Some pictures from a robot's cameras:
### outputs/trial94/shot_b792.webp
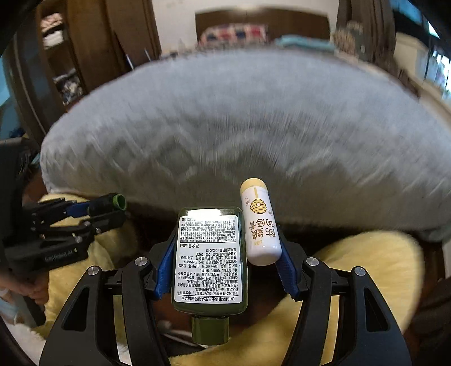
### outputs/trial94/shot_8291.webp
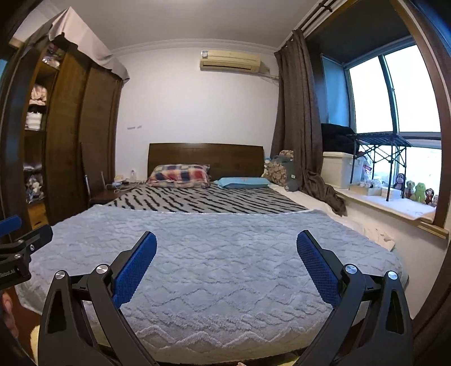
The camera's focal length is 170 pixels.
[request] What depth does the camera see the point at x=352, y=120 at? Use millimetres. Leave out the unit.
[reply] 1666
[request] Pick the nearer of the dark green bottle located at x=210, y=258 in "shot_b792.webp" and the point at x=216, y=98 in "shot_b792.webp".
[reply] dark green bottle located at x=210, y=258 in "shot_b792.webp"
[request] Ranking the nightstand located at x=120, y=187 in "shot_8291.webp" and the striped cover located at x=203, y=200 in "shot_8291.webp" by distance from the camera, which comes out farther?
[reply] nightstand
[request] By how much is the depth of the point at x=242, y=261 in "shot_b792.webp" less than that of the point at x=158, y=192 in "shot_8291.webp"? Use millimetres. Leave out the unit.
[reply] 1434
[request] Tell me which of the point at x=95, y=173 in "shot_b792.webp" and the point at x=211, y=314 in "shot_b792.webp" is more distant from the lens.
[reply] point at x=95, y=173 in "shot_b792.webp"
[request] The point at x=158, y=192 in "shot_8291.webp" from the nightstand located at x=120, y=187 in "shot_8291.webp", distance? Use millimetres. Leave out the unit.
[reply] 679
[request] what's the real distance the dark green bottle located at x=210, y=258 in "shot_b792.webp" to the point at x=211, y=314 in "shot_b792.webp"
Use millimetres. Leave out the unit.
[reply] 29
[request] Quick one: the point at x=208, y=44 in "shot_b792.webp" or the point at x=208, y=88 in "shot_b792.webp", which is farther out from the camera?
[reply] point at x=208, y=44 in "shot_b792.webp"
